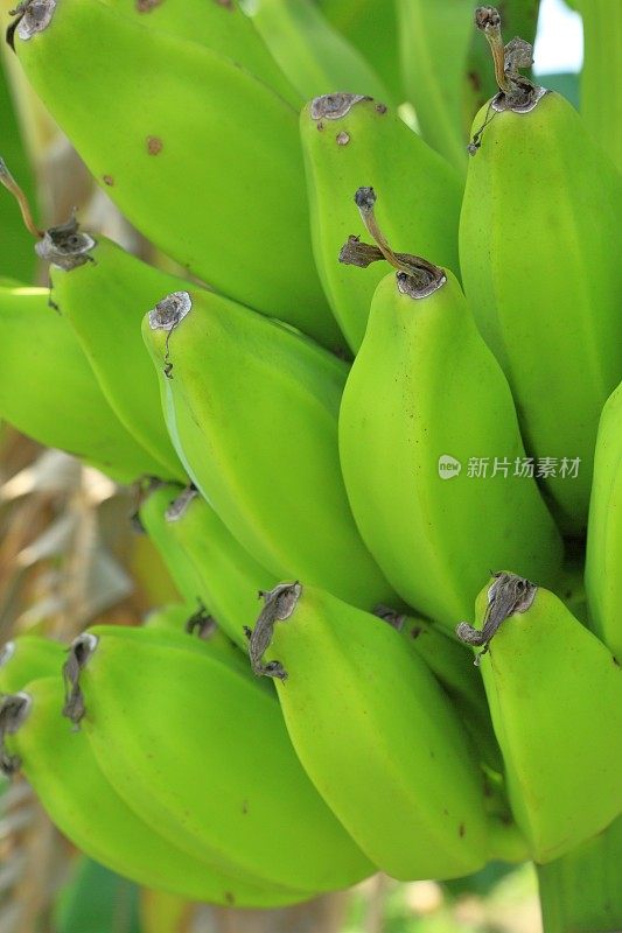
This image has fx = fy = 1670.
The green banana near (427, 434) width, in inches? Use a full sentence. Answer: From the image, the width of the green banana near (427, 434) is estimated at 1.5 inches.
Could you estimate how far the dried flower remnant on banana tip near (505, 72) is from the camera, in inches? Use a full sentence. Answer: The dried flower remnant on banana tip near (505, 72) appears at a camera distance of 14.2 inches.
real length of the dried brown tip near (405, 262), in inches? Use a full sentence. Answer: The estimate for the length of the dried brown tip near (405, 262) is 1.0 inches.
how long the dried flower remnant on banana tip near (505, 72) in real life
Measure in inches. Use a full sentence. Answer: The physical length of the dried flower remnant on banana tip near (505, 72) comes to roughly 1.2 inches.
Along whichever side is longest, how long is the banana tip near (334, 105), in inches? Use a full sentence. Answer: Measured along its longest side, the banana tip near (334, 105) is about 0.6 inches.
